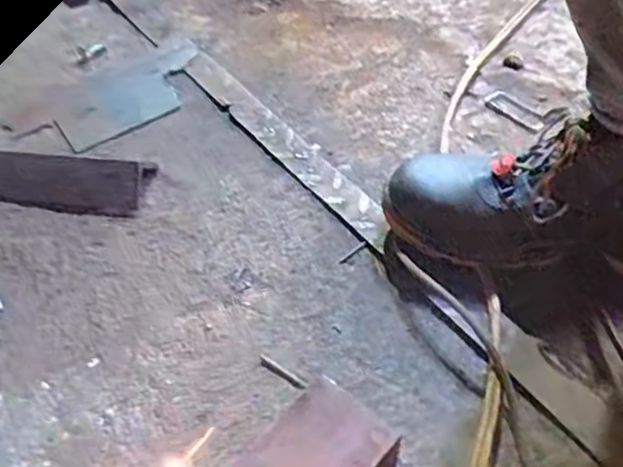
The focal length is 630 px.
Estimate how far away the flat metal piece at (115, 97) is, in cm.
79.6
